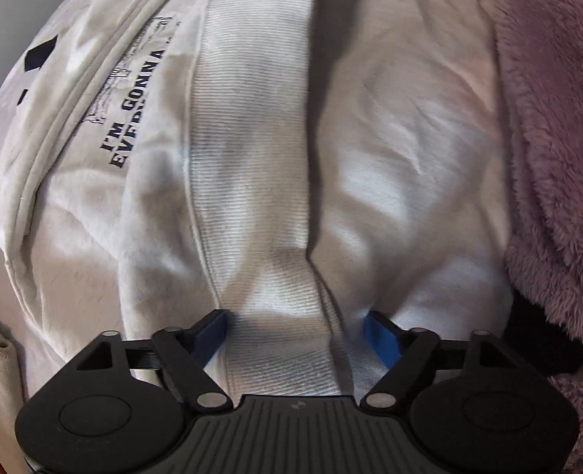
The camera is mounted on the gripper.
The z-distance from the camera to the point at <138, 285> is 0.125 m.
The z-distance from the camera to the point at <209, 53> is 0.121 m.
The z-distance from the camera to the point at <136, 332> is 0.119 m.
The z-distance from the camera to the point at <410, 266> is 0.136 m.
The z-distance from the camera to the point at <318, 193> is 0.150 m.
